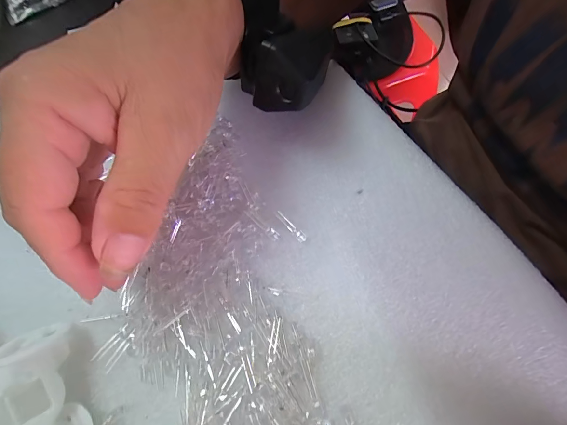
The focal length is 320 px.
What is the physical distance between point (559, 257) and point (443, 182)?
11.1cm

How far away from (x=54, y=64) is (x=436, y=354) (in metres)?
0.192

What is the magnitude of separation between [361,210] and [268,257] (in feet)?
0.197

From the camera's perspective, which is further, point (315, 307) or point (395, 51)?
point (395, 51)

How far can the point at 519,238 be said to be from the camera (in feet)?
0.791

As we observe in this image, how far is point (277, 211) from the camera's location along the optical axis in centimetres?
18.7

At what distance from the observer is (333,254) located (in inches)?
6.89

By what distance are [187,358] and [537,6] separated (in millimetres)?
259

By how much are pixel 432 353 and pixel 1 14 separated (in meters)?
0.424

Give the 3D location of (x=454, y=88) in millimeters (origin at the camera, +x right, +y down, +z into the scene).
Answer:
(147, -105, 276)

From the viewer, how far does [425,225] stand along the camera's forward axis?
0.178 meters

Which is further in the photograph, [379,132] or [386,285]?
[379,132]

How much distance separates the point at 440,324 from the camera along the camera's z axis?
0.156 metres

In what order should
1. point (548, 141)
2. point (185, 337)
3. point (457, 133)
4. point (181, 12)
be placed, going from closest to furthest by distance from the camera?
point (181, 12), point (185, 337), point (548, 141), point (457, 133)

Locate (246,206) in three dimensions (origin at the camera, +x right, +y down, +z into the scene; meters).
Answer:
(-0.021, -0.003, 0.186)

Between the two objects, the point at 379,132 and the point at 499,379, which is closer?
the point at 499,379

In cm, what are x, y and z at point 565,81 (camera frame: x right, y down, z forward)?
(15.5, -7.2, 17.7)

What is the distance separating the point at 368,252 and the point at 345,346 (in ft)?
0.165

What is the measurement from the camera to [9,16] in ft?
0.977

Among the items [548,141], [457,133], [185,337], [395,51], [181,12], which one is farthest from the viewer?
[395,51]

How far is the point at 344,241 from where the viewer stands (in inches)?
6.99

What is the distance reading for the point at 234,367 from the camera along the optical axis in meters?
0.153

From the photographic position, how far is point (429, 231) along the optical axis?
176mm
